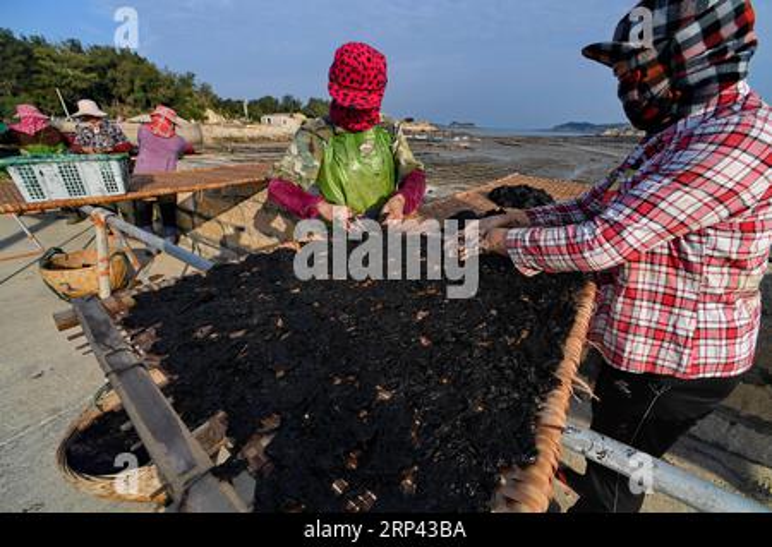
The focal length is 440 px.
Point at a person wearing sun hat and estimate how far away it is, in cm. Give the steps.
Position in the image: (350, 151)
Endpoints: (340, 216), (367, 45)
Size in pixels = sqrt((367 - 340)**2 + (216 - 45)**2) = 173 px
True size ~ 70.0 cm
Depth = focal length * true size / size in pixels = 440 * 70.0 / 173 = 178.0 cm
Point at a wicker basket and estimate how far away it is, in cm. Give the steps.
Position in the image: (110, 482)
Endpoints: (86, 410), (131, 501)
Size in pixels = sqrt((131 - 86)**2 + (501 - 410)**2) = 102 px
True size ~ 34.9 cm
Depth = focal length * true size / size in pixels = 440 * 34.9 / 102 = 150.5 cm
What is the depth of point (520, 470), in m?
0.81
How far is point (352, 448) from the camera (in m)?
0.87
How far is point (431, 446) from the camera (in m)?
0.85
